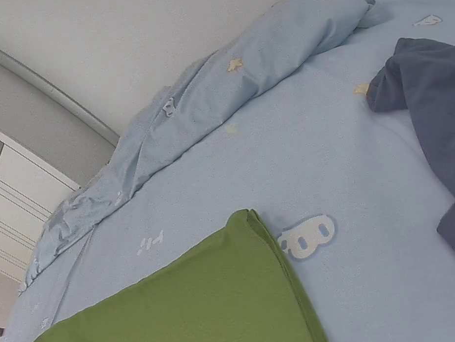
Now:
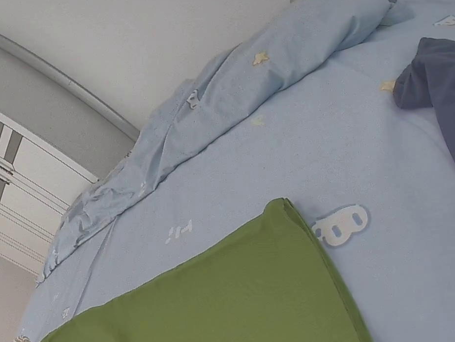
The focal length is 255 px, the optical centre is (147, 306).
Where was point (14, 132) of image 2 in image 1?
out of view
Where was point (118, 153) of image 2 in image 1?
[100, 161]
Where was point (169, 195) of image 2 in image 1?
[143, 204]
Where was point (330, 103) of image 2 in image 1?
[302, 108]
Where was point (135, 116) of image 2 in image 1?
[117, 123]
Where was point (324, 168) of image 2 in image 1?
[293, 176]
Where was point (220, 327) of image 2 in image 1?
out of view
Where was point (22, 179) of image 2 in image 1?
[5, 187]
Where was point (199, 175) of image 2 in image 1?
[173, 184]
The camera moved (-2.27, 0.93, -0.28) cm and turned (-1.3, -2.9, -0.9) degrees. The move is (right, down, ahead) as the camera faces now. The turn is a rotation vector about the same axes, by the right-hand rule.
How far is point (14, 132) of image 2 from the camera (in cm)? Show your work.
Same point in image 1: out of view, so can't triangulate
Depth by eye ≈ 107.0 cm
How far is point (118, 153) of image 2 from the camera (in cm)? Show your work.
Same point in image 1: (100, 161)
Lens distortion: too large to triangulate
Depth by eye ≈ 139.2 cm
